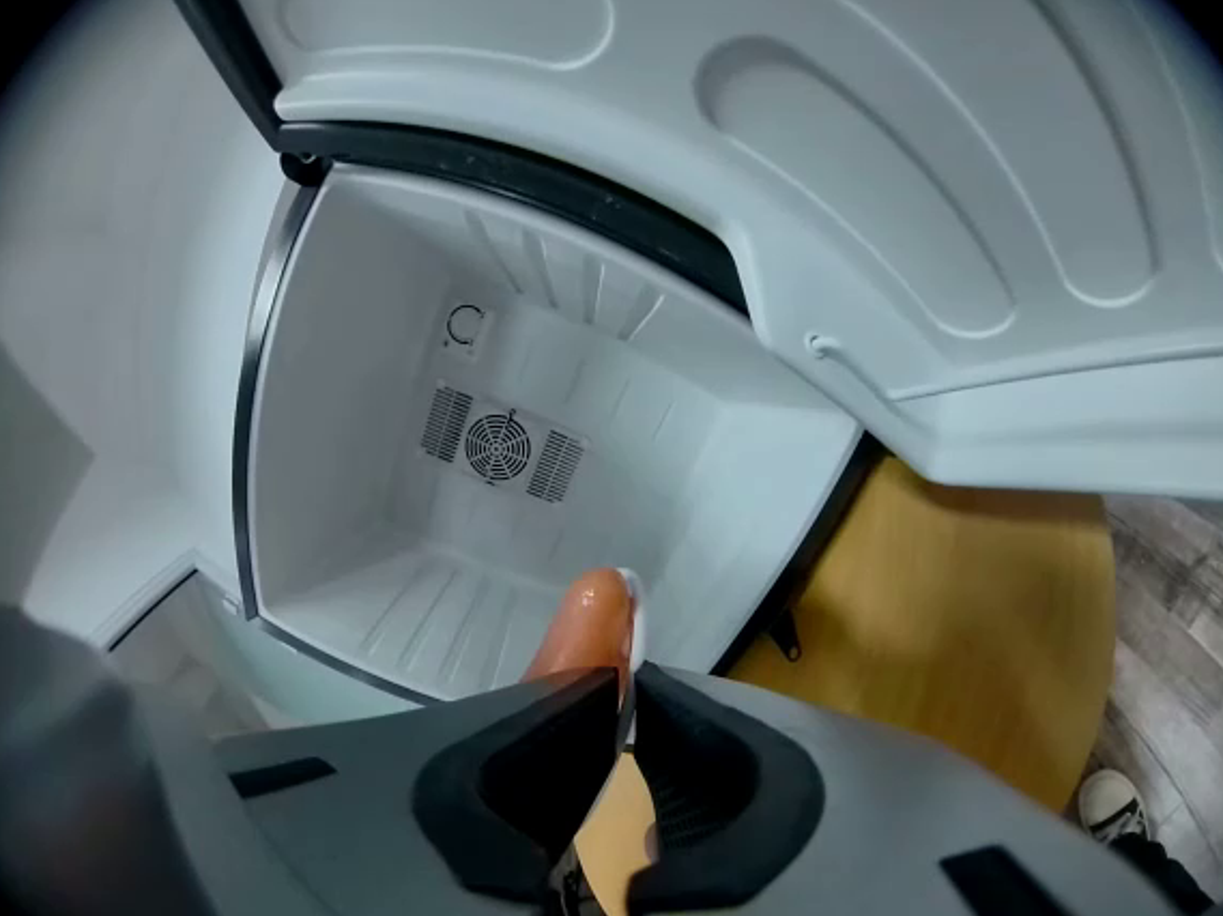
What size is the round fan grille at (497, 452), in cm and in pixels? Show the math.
True size ≈ 8.3 cm
Endpoints: (497, 413), (497, 480)
Size in the image = 480 - 413 = 67 px
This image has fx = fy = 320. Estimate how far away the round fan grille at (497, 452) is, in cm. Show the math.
Depth = focal length × true size / size in the image = 320 × 8.3 / 67 = 39.6 cm
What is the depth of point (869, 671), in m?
0.181
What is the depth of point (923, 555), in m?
0.176
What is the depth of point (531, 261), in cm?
19.6
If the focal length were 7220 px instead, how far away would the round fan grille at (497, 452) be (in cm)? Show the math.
Depth = focal length × true size / size in the image = 7220 × 8.3 / 67 = 894.4 cm
